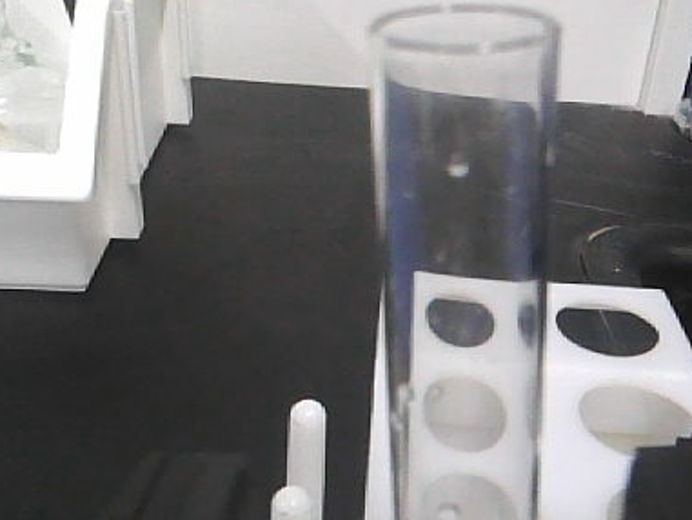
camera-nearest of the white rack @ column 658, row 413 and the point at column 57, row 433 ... The white rack @ column 658, row 413
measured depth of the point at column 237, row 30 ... 61 centimetres
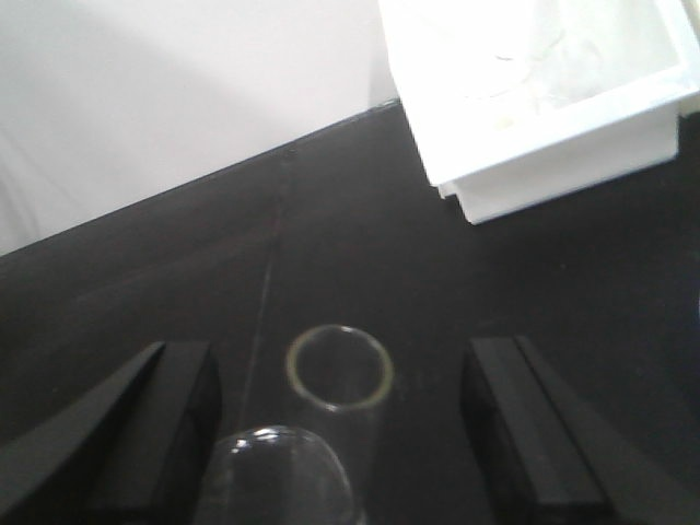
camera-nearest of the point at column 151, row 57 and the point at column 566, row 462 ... The point at column 566, row 462
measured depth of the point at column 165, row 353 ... 10 centimetres
